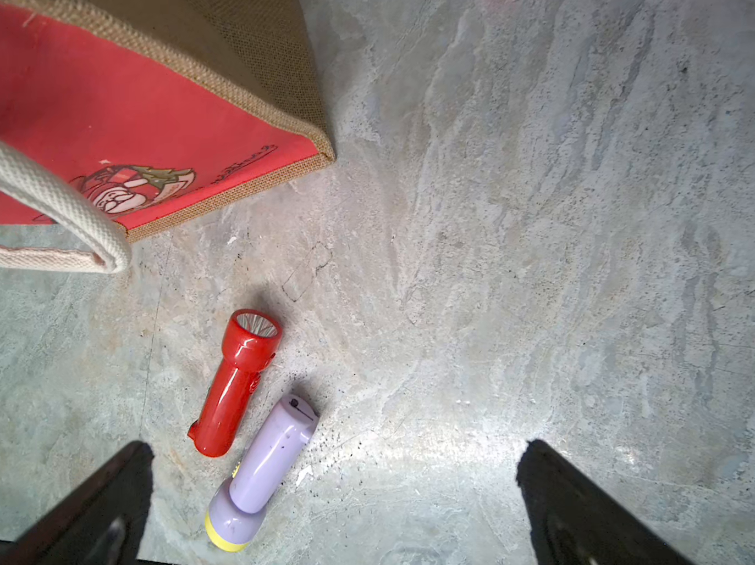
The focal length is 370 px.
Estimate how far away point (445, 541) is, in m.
0.274
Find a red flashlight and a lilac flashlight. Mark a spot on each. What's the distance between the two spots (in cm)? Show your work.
Red flashlight: pixel (250, 339), depth ≈ 28.9 cm
Lilac flashlight: pixel (236, 514), depth ≈ 29.7 cm
Difference across the image ≈ 13.4 cm
Depth difference = 29.7 - 28.9 = 0.8 cm
Total distance = sqrt(difference across the image^2 + depth difference^2) = sqrt(13.4^2 + 0.8^2) = 13.4 cm
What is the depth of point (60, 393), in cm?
43.1
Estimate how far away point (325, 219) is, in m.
0.314
